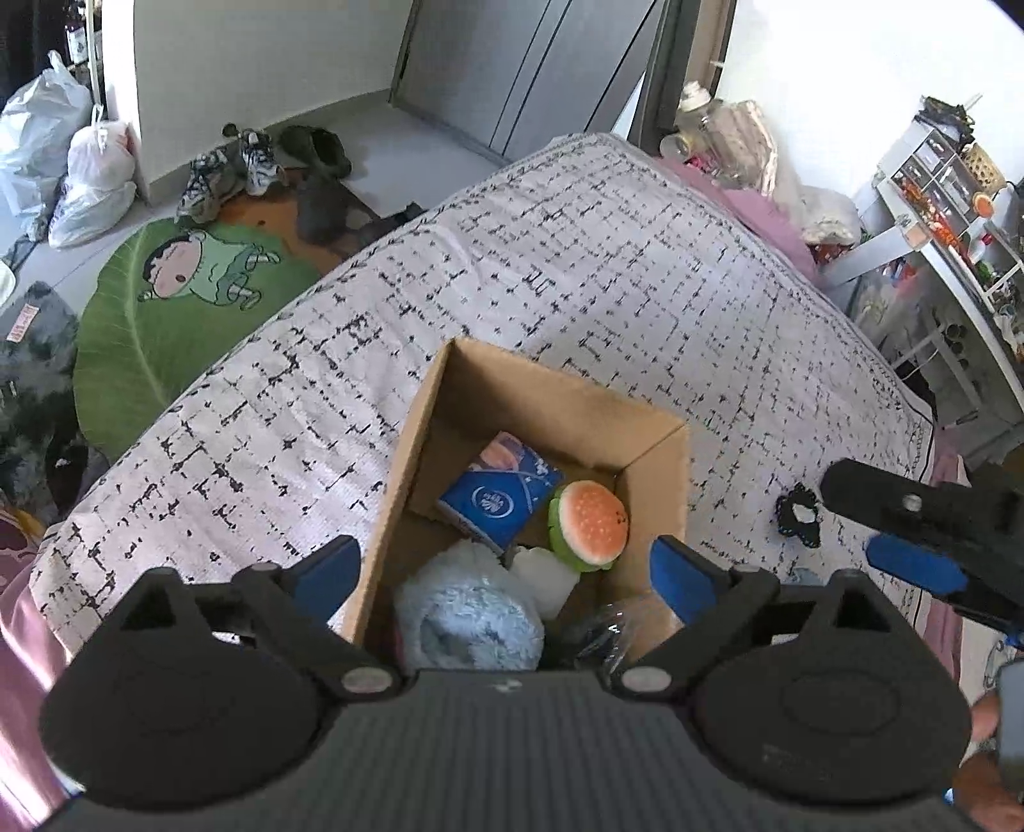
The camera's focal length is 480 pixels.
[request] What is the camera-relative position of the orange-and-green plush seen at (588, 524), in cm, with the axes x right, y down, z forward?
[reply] (5.0, 6.0, 28.9)
